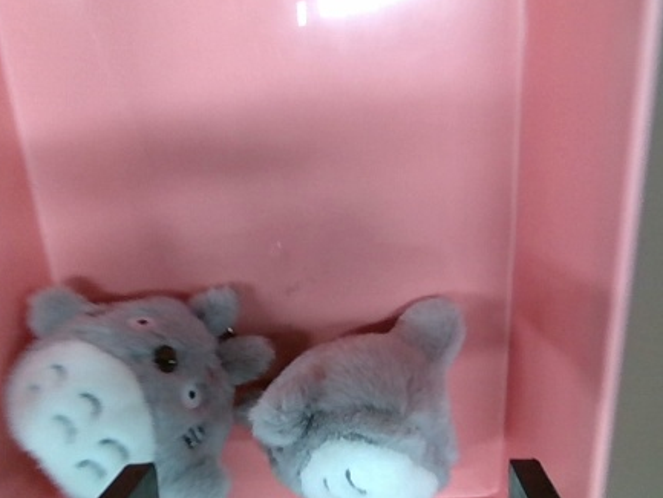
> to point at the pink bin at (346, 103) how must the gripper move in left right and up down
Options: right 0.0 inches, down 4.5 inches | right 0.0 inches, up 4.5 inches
right 0.0 inches, up 4.5 inches
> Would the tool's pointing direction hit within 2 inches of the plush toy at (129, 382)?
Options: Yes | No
No
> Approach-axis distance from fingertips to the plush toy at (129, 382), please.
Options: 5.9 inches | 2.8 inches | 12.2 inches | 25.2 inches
2.8 inches
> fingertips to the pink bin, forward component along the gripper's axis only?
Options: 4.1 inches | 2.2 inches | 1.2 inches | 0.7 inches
4.1 inches
